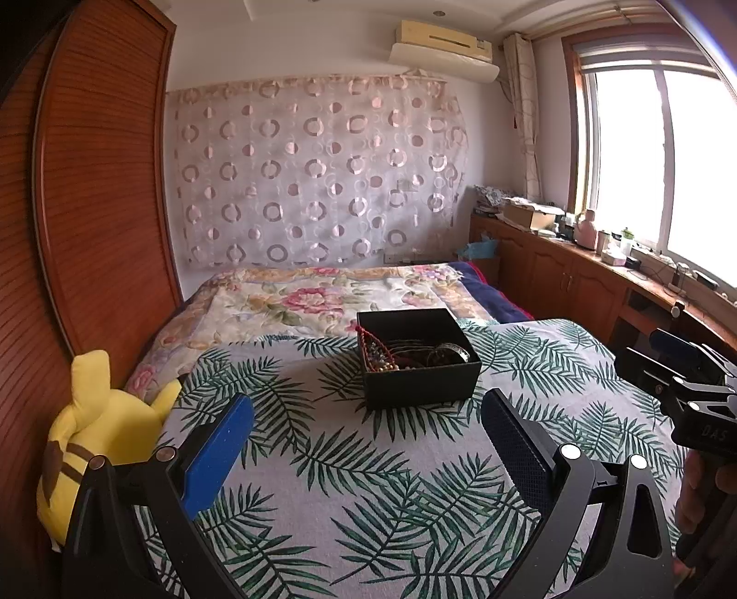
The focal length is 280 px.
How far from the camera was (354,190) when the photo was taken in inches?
77.57

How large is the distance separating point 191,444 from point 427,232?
7.511 feet

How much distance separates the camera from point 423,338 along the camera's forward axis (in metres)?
0.397

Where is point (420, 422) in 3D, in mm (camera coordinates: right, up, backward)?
(56, -117, -285)

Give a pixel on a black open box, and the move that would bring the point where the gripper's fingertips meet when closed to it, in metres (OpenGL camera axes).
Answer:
[422,382], offset (0.056, -0.038, -0.156)

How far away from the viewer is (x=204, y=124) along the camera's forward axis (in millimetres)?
1481

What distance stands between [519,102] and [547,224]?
3.456ft

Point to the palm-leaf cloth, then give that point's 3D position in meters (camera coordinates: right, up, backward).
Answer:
[359,479], at (-0.008, -0.150, -0.224)

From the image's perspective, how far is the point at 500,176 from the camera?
2.069m

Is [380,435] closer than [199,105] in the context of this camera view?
Yes

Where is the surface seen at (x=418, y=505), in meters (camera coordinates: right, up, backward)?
(0.042, -0.164, -0.199)

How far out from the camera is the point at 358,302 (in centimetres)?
118.4

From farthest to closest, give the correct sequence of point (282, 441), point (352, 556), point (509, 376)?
point (509, 376) > point (282, 441) > point (352, 556)

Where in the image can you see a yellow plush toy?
(92,442)

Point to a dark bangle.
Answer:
(449, 355)

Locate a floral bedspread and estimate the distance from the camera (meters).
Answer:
(313,295), 1.259 meters

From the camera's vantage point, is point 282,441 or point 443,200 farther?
point 443,200

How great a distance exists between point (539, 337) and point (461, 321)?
55.4 cm

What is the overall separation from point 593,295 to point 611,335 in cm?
22.7

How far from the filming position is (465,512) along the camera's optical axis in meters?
0.188

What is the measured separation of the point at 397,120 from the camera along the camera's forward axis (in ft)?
5.745

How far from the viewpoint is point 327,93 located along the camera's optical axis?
1578 mm

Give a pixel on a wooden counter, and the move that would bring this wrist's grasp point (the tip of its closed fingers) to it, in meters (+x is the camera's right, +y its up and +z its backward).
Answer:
(575,276), offset (1.127, 0.237, -1.101)
